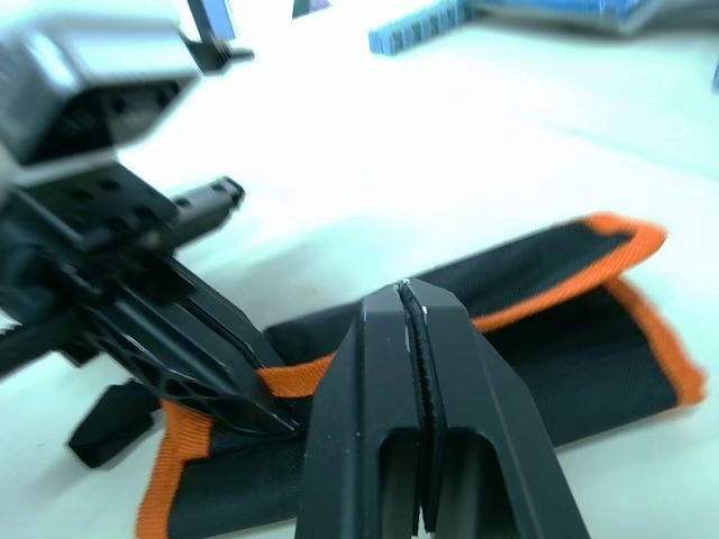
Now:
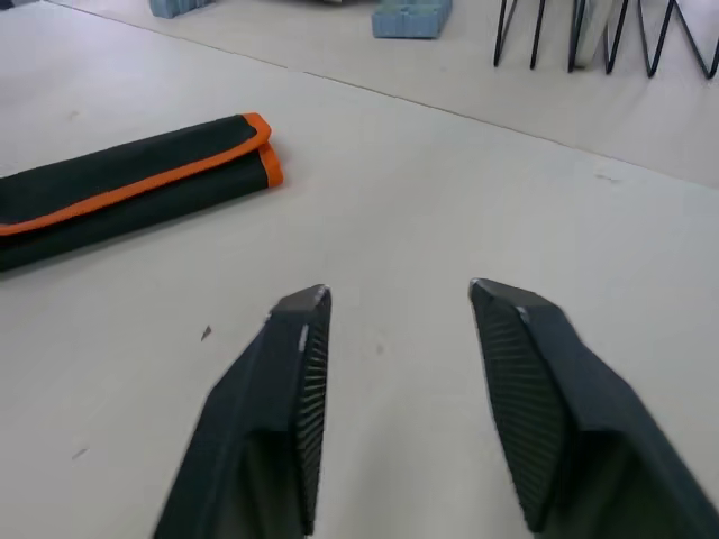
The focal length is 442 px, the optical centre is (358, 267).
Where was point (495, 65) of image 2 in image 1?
out of view
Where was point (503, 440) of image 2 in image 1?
on the gripper
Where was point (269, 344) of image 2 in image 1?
on the gripper
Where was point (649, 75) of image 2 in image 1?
out of view
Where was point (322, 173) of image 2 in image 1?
out of view
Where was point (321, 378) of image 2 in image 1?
on the gripper
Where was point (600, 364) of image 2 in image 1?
on the gripper
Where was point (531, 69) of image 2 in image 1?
out of view
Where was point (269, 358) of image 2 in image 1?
on the gripper
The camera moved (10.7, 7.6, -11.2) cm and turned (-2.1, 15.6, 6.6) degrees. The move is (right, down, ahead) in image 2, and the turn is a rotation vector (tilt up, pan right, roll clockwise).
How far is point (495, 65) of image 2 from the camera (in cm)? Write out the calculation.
Match in image 1: out of view, so can't triangulate
Depth ≈ 32.6 cm
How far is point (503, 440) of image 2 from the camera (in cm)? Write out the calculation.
Match in image 1: it moves with the camera, so can't triangulate
Depth ≈ 8.1 cm
